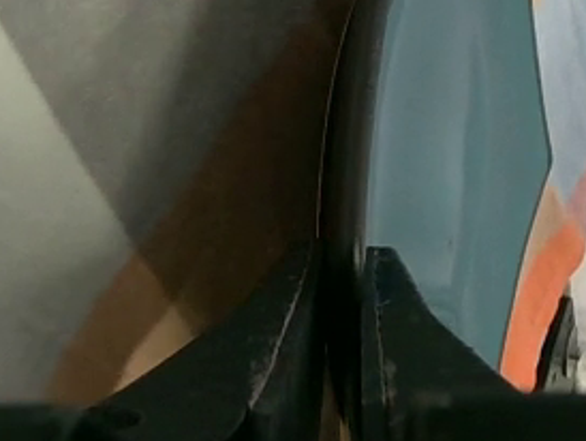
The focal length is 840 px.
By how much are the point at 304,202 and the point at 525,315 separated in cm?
17.7

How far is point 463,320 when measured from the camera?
0.804 feet

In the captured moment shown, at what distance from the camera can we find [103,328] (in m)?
0.14

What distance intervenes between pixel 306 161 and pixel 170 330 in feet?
0.18

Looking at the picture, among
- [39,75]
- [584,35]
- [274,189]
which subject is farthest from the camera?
[584,35]

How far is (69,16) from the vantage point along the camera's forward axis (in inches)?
4.69

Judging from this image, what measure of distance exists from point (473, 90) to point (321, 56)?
6.2 cm

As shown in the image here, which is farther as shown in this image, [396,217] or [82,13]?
[396,217]

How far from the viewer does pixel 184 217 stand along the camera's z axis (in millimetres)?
149

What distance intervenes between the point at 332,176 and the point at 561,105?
0.846ft

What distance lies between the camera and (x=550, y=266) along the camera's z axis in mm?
362

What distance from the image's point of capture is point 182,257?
0.493ft

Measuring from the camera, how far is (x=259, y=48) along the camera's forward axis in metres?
0.16

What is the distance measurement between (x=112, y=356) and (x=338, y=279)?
0.125ft

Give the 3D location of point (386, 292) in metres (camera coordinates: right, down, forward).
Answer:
(0.013, 0.010, 0.116)

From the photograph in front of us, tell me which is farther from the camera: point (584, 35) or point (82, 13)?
point (584, 35)

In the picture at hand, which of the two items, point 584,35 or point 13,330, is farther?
point 584,35

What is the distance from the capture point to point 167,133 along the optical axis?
14.2 centimetres

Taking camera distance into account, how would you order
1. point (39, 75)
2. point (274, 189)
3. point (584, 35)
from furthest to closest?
point (584, 35) → point (274, 189) → point (39, 75)

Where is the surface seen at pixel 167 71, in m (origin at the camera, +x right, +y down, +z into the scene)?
(-0.020, -0.025, 0.140)

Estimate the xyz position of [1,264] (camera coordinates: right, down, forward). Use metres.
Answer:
(-0.038, 0.006, 0.115)

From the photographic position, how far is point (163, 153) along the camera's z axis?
0.14 metres
